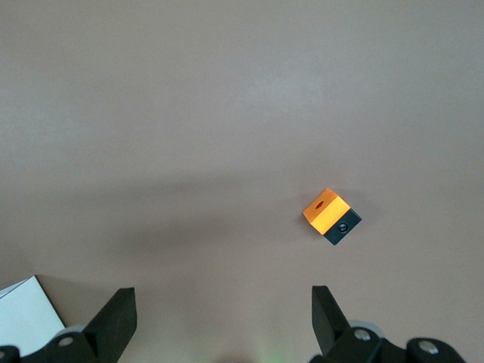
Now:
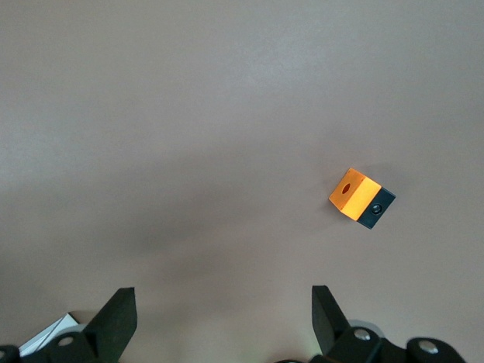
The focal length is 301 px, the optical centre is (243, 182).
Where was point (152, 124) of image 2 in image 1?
[156, 112]
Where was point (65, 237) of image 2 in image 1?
[50, 200]
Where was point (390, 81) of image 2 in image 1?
[374, 118]
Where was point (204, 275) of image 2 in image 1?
[173, 263]
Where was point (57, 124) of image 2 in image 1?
[69, 94]
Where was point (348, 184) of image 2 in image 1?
[322, 202]
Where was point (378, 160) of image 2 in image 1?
[352, 186]
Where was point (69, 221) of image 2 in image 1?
[58, 186]
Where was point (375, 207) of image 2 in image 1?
[341, 225]
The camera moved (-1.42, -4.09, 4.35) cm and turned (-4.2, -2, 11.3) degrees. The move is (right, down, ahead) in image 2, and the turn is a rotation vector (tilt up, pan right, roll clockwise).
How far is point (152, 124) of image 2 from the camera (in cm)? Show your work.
Match in image 1: (156, 112)
Lens distortion: small
Without the rotation = (156, 112) rotated by (4.2, 2, -11.3) degrees = (152, 107)
Parallax in y = 107 - 124 = -17 px
Pixels from centre = 107 - 182 = -75 px
Depth = (focal length · move down - pixels from centre · move ahead) / parallax = (301 · (-4.09) - (-75) · 4.35) / (-17) = (-1231.09 - (-326.25)) / (-17) = -904.84 / (-17) = 53.2 cm
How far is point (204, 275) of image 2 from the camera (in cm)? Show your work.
Match in image 1: (173, 263)
Lens distortion: small
Without the rotation = (173, 263) rotated by (4.2, 2, -11.3) degrees = (200, 250)
Parallax in y = 250 - 275 = -25 px
Pixels from centre = 250 - 182 = 68 px
Depth = (focal length · move down - pixels from centre · move ahead) / parallax = (301 · (-4.09) - 68 · 4.35) / (-25) = (-1231.09 - 295.8) / (-25) = -1526.89 / (-25) = 61.1 cm
